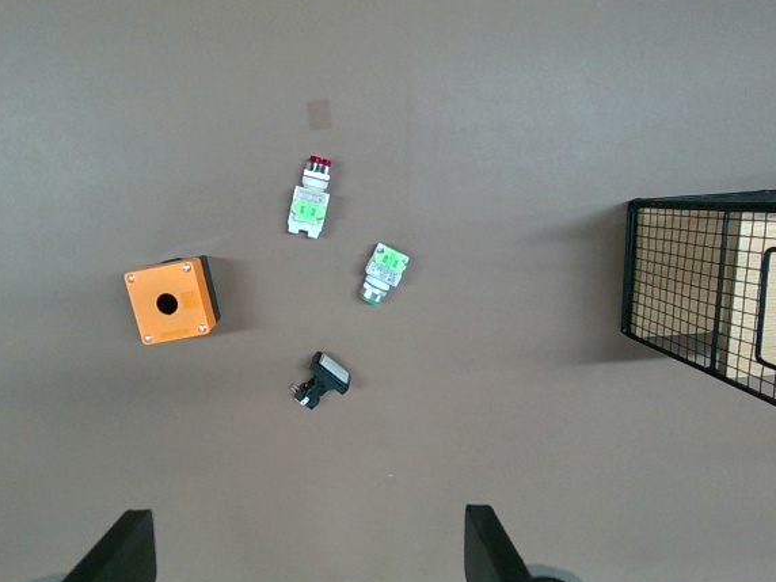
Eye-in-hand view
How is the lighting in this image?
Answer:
The lighting is soft and fairly even, with faint shadows beside the objects.
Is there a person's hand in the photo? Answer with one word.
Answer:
No
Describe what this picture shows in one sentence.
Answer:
Seen from above, an orange box with a round black hole and three small switch-like parts lie on a plain grey surface, with a black wire-mesh container at the right and two dark gripper fingers at the bottom edge.
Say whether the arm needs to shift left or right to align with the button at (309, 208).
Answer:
Left.
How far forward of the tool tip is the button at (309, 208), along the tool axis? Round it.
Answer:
0.40 m.
